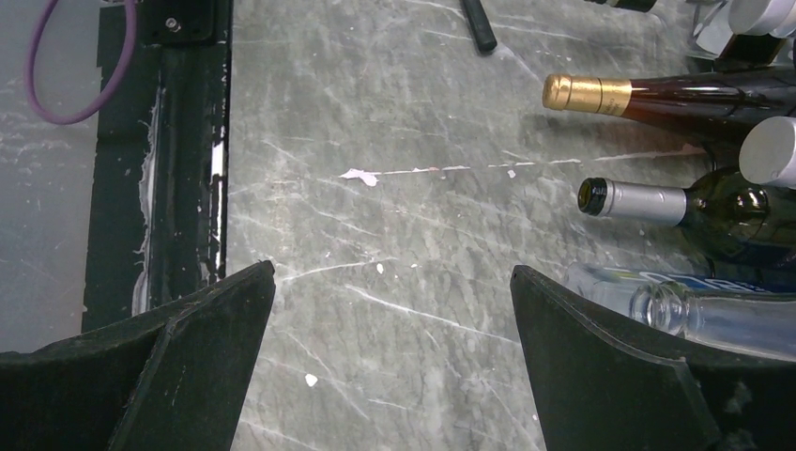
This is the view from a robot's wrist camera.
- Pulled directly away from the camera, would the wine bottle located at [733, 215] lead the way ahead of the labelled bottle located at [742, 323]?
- Yes.
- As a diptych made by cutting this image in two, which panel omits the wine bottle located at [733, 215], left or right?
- Left.
